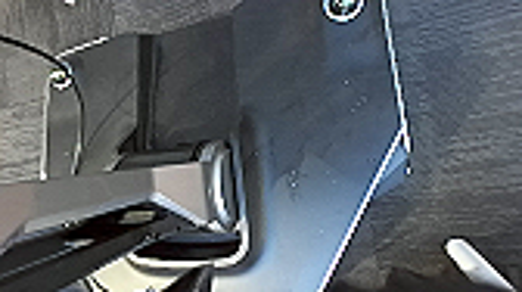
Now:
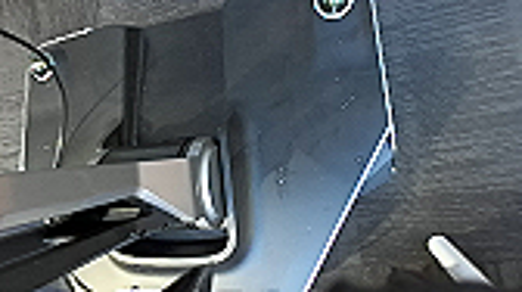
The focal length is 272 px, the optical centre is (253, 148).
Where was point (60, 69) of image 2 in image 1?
[78, 78]
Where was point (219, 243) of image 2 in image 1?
[231, 246]
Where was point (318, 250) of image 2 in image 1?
[331, 253]
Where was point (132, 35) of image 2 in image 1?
[145, 42]
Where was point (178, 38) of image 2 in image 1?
[190, 44]
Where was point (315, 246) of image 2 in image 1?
[328, 250]
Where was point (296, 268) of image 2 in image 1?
[309, 272]
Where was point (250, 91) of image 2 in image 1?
[260, 95]
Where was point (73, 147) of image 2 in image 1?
[91, 152]
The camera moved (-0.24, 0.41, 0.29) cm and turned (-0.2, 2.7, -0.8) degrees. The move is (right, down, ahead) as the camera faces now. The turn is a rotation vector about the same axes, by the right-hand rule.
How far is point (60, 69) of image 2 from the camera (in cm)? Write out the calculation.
Match in image 1: (78, 78)
Lens distortion: small
Corrected for the turn = (78, 78) rotated by (0.2, -2.7, 0.8) degrees = (60, 72)
Parallax in y = 72 − 69 = 3 px, too small to triangulate
Depth by eye ≈ 51.4 cm
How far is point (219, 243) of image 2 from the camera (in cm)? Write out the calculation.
Match in image 1: (231, 246)
Lens distortion: small
Corrected for the turn = (231, 246) rotated by (0.2, -2.7, 0.8) degrees = (217, 245)
Parallax in x = 217 − 219 = -2 px, too small to triangulate
Depth by eye ≈ 39.9 cm
